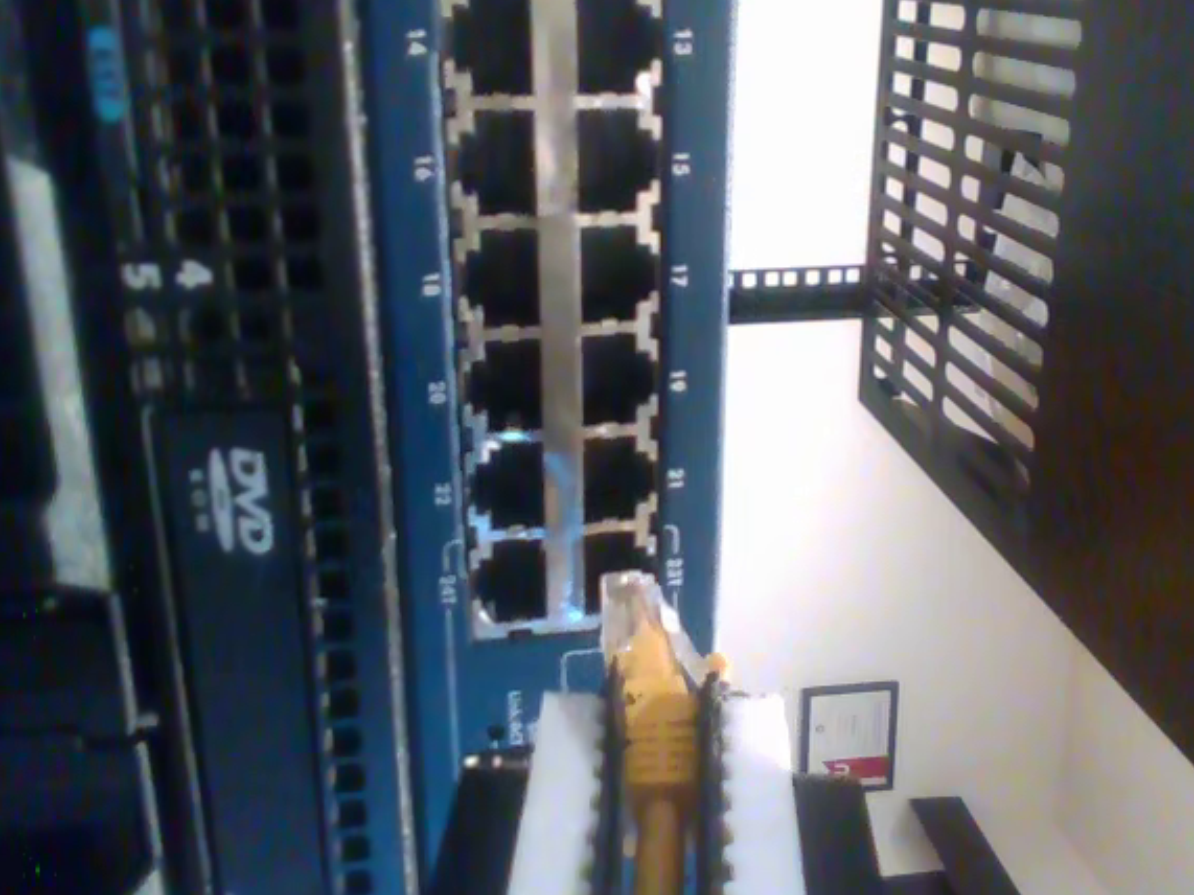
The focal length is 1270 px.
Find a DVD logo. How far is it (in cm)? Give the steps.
Position in the image: (237, 473)
Endpoints: (233, 448), (245, 552)
Size in pixels = √((245 − 233)² + (552 − 448)²) = 105 px
Actual size ≈ 1.3 cm
Distance = focal length × actual size ÷ size in pixels = 1270 × 1.3 ÷ 105 = 15.7 cm
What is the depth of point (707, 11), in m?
0.153
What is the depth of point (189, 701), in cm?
16.2
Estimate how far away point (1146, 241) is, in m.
0.358
